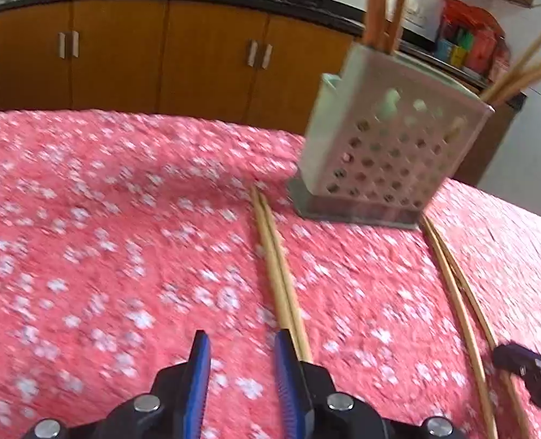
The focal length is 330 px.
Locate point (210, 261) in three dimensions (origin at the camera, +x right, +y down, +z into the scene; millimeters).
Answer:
(-38, 27, 208)

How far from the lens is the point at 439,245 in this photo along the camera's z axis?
0.302 m

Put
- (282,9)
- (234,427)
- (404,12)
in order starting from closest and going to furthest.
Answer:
1. (234,427)
2. (404,12)
3. (282,9)

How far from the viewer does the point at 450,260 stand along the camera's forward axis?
0.288 meters

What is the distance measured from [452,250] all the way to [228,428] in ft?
0.914

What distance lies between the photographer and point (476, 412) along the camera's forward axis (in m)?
0.164

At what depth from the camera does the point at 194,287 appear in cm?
18.8

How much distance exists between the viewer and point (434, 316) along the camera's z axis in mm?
222

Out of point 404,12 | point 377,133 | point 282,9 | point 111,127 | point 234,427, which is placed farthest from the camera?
point 282,9

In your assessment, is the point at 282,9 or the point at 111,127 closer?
the point at 111,127

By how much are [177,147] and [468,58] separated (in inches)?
79.39

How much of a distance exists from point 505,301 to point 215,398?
0.295 m

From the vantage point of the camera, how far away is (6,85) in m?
1.003

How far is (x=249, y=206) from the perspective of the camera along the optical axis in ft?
0.864

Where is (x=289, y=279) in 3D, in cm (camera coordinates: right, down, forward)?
(1.2, 3.7, 20.6)

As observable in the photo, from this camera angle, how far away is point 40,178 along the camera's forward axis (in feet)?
0.743

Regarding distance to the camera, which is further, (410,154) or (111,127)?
(111,127)

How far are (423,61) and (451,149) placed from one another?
1.403 meters

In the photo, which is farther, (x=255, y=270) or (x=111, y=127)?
(x=111, y=127)

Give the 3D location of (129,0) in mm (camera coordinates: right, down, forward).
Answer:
(-492, -841, 957)

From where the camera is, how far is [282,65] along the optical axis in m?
1.268

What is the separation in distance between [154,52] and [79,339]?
127.0 centimetres

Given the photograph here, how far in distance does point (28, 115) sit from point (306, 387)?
15.88 inches
